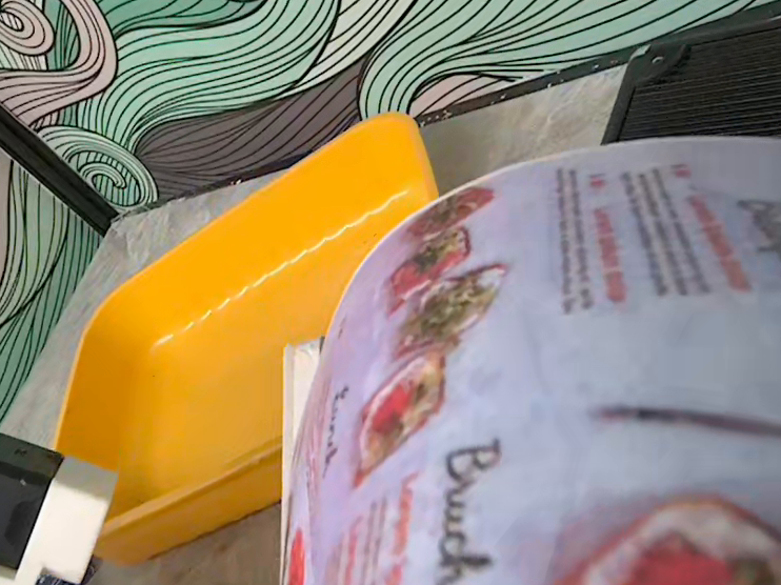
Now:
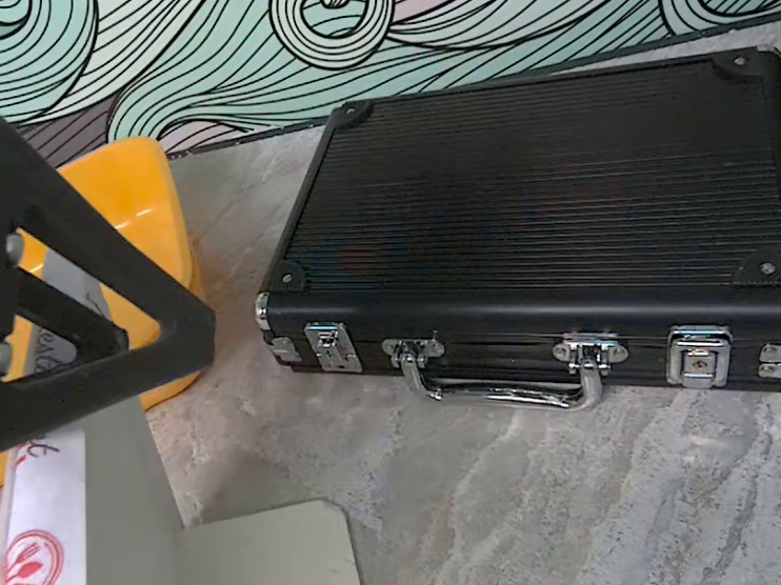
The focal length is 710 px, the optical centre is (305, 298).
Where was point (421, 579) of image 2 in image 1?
out of view
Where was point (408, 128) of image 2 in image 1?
[747, 80]
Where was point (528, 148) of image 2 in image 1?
out of view
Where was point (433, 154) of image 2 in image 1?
out of view
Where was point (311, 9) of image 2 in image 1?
out of view
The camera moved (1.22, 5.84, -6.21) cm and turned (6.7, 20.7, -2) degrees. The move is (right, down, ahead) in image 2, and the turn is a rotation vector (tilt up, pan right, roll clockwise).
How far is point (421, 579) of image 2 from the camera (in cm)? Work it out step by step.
Same point in image 1: out of view, so can't triangulate
Estimated depth ≈ 35.9 cm
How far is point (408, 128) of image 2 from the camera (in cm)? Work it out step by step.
Same point in image 1: (747, 80)
Lens distortion: small, but non-square pixels can throw off triangulation
Estimated depth ≈ 49.4 cm
